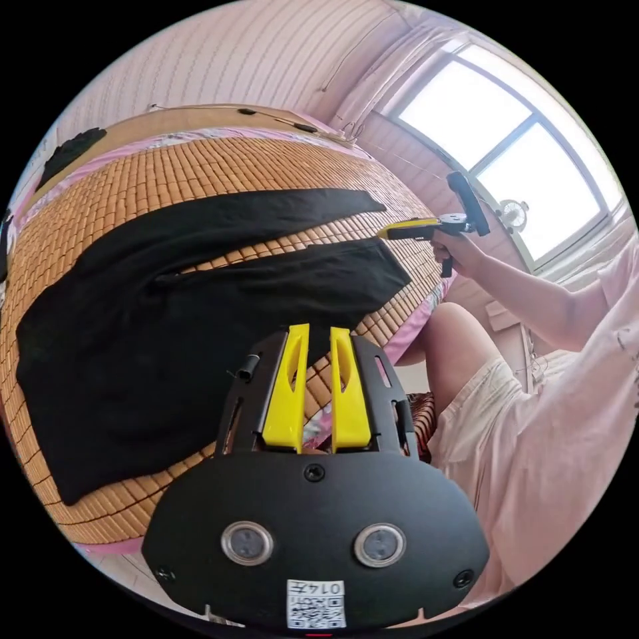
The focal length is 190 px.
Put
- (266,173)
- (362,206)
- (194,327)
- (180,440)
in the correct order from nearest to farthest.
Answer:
(180,440) → (194,327) → (266,173) → (362,206)

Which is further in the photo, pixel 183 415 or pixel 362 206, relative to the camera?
pixel 362 206

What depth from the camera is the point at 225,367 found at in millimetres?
223

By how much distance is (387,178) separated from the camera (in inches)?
38.10

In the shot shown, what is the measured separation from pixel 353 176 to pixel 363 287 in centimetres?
71.6

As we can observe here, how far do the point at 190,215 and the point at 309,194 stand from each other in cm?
35.3

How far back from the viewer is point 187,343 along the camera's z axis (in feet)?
0.683

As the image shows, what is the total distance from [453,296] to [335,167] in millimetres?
1719

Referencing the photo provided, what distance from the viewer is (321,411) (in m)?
0.262

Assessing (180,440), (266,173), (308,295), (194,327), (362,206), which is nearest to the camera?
(180,440)

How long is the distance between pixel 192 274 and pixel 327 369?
25.8cm

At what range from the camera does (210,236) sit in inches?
10.71

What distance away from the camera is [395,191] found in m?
0.902

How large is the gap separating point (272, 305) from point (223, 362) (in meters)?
0.113

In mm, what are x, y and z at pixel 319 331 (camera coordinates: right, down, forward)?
(-4, 10, 309)

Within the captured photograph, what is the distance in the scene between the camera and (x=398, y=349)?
41.6 cm

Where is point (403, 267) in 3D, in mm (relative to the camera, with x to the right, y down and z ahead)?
(253, -179, 529)

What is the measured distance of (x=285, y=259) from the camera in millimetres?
339

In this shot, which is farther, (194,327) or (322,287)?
(322,287)

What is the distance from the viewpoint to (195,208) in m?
0.299

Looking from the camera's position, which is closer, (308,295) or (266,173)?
(308,295)

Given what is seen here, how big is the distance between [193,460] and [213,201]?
0.487 metres

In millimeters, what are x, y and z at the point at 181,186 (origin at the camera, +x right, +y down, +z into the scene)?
(-347, -346, 307)
